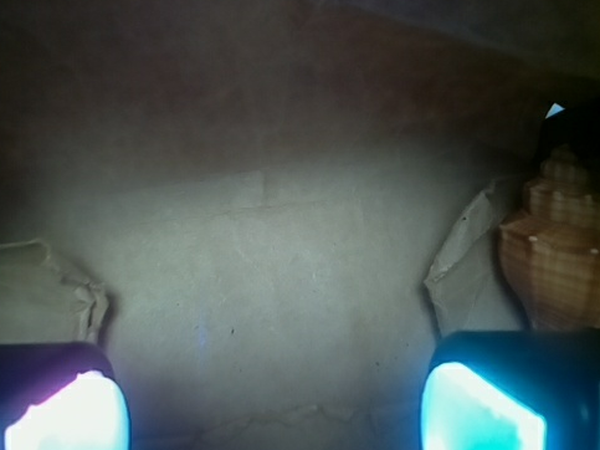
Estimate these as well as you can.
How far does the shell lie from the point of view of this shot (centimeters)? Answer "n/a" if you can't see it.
roughly 11.1 centimetres
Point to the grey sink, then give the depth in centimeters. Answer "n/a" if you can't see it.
n/a
